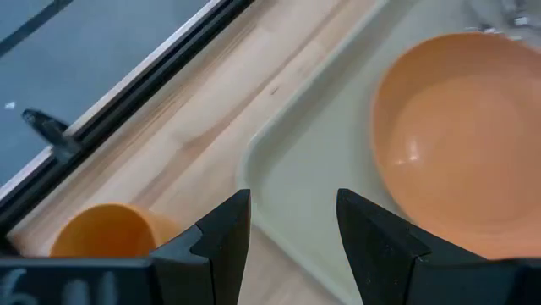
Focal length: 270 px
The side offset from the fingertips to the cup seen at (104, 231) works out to 15.0 centimeters to the left.
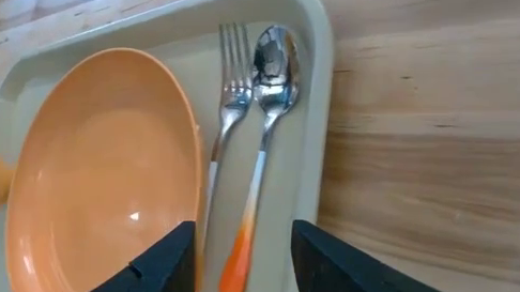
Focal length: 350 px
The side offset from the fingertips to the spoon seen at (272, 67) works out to 2.8 centimeters to the right.
